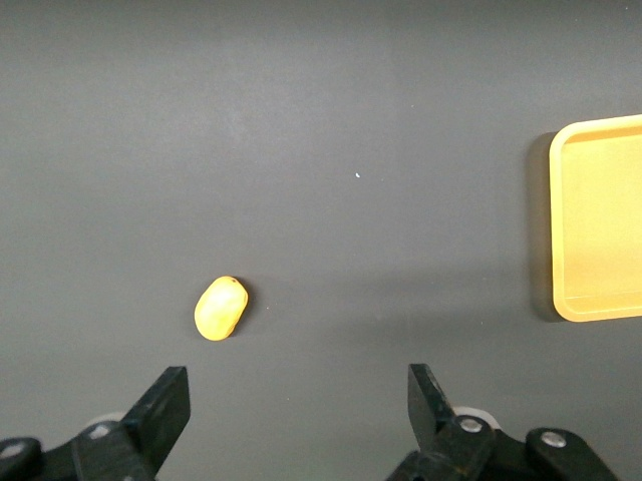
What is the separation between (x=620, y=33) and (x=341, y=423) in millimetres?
647

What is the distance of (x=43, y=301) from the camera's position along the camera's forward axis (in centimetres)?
56.4

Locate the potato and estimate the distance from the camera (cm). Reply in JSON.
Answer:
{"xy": [221, 309], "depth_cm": 50.4}

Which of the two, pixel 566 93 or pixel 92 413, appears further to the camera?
pixel 92 413

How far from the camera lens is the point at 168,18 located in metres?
0.500

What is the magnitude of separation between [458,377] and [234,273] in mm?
360

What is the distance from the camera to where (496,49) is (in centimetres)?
49.7

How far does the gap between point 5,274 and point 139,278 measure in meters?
0.198

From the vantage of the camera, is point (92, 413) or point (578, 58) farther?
point (92, 413)

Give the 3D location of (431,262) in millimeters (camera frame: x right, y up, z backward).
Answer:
(150, -24, -542)

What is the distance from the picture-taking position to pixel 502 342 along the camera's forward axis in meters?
0.557

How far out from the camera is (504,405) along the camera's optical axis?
0.572m

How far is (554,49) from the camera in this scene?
0.495 meters

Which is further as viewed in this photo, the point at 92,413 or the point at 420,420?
the point at 92,413

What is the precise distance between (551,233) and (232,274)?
1.448 ft

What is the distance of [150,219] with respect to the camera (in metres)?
0.542

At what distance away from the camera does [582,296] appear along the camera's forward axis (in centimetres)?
54.0

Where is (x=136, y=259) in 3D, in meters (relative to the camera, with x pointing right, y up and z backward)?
(-0.267, -0.020, -0.551)
